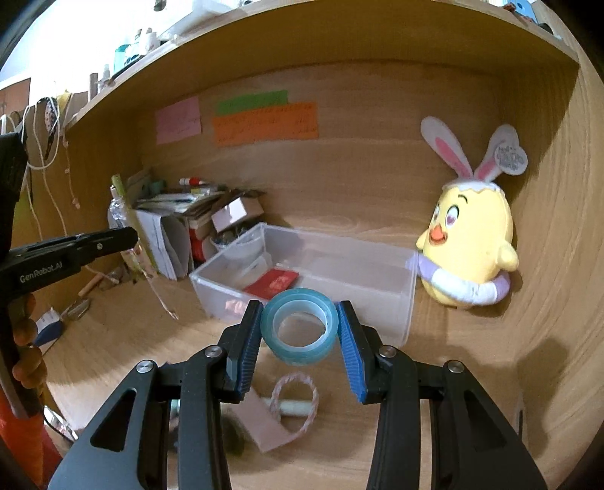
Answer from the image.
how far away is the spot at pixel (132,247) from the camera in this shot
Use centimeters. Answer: 16.2 cm
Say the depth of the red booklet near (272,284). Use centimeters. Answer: 35.6 cm
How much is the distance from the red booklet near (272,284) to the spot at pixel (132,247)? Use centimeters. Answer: 22.5 cm
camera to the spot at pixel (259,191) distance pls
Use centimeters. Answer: 42.1 cm
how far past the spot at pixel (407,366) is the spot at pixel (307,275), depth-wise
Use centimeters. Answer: 31.9 cm
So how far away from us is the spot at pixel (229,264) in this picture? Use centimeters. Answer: 33.7 cm
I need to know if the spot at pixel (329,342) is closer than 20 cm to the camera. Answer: yes
